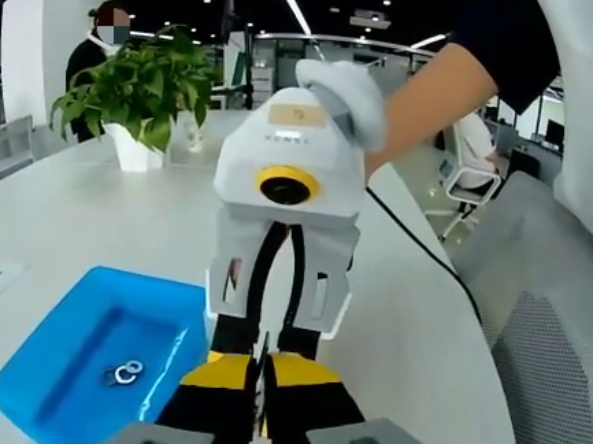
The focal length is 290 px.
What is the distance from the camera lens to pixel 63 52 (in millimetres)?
1848

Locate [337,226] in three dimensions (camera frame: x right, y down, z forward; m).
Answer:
(0.023, 0.003, 0.160)

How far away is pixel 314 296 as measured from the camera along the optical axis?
154 mm

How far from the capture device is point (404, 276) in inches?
13.22

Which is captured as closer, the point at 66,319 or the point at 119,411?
the point at 119,411

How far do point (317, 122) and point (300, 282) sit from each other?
8.6 centimetres

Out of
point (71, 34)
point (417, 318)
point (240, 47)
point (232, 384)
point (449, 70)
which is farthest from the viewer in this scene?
point (71, 34)

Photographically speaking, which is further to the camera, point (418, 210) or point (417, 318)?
point (418, 210)

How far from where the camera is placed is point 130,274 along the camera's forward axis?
8.63 inches

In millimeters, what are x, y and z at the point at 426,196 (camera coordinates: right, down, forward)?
(1282, -246, 2631)

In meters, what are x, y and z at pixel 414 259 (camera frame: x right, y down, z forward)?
(0.161, 0.050, 0.369)

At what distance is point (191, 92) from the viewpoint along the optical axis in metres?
0.526

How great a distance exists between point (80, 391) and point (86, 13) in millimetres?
3714

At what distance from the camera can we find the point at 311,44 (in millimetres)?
4946

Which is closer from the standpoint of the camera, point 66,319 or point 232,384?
point 232,384

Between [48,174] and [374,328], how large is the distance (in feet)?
2.864

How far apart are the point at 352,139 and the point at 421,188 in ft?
10.073

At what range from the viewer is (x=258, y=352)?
225 millimetres

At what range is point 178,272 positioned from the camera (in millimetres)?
309

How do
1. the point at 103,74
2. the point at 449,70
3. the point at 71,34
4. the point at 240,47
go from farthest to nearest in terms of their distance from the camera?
1. the point at 71,34
2. the point at 240,47
3. the point at 103,74
4. the point at 449,70

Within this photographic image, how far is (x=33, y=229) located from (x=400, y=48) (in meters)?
6.563

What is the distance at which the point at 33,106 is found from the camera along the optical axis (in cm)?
182.7

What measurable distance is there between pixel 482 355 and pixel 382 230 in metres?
0.246
